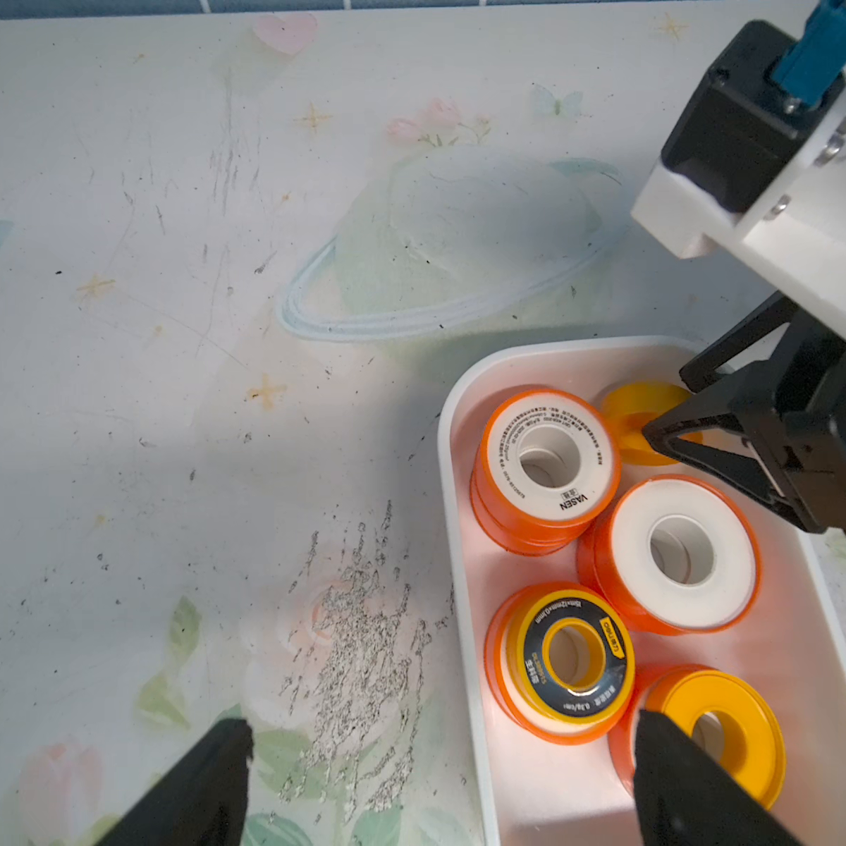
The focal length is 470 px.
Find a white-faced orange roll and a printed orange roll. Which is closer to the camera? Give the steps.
White-faced orange roll: at (546, 462), depth ≈ 25.7 cm
Printed orange roll: at (555, 647), depth ≈ 23.0 cm
Depths: 23.0 < 25.7
Answer: printed orange roll
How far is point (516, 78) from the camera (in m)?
0.401
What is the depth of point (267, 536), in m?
0.273
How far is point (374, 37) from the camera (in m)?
0.407
